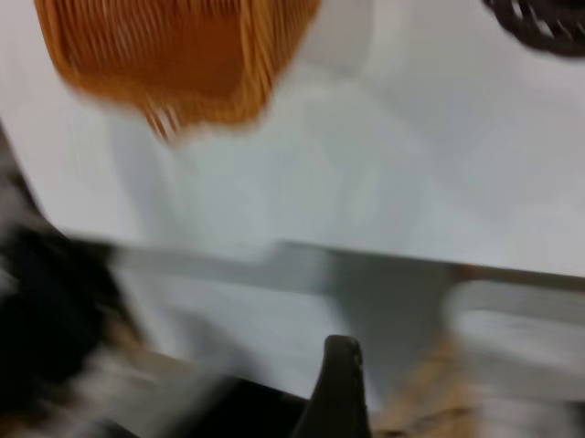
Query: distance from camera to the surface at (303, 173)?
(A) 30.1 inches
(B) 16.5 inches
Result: B
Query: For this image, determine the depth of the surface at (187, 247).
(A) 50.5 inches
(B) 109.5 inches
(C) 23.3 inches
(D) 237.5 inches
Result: C
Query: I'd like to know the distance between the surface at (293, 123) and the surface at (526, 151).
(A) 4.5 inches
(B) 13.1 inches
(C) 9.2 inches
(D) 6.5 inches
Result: D
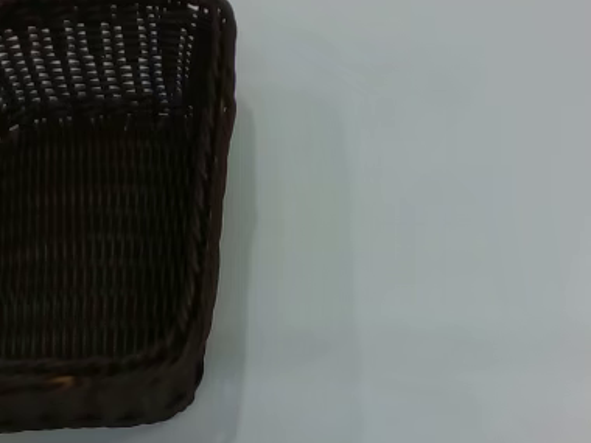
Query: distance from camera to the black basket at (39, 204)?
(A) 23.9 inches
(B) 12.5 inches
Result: A
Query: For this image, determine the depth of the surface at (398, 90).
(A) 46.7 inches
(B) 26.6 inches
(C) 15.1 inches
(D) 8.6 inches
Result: B
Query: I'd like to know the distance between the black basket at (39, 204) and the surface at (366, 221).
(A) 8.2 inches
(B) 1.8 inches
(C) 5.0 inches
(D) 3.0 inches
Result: A
